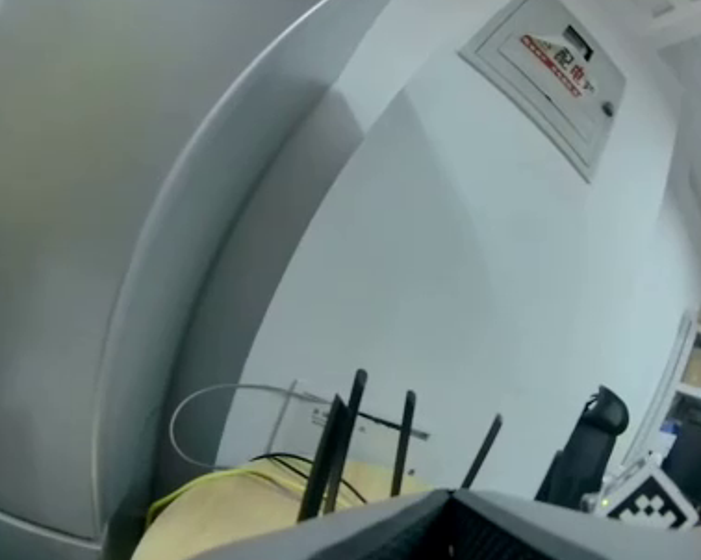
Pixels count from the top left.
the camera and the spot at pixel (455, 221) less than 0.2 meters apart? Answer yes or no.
No.
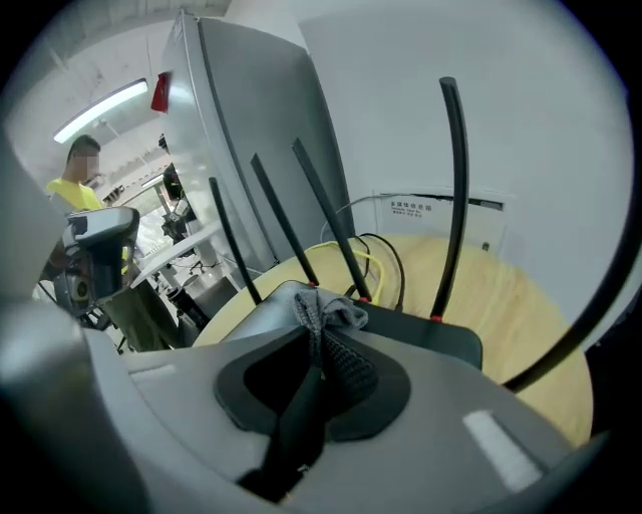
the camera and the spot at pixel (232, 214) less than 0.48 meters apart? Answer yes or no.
Yes.
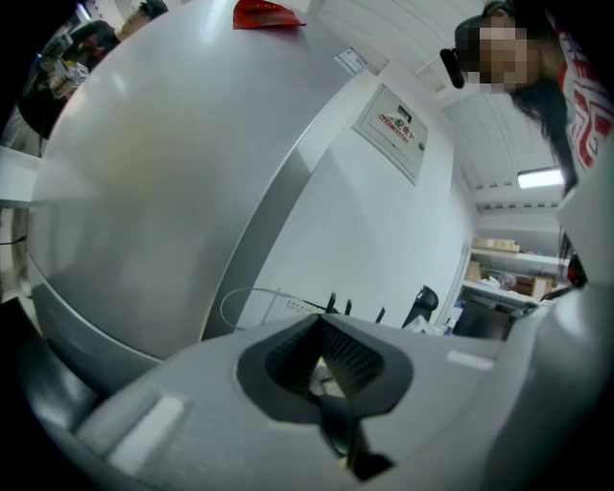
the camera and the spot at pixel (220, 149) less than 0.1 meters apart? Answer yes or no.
No.
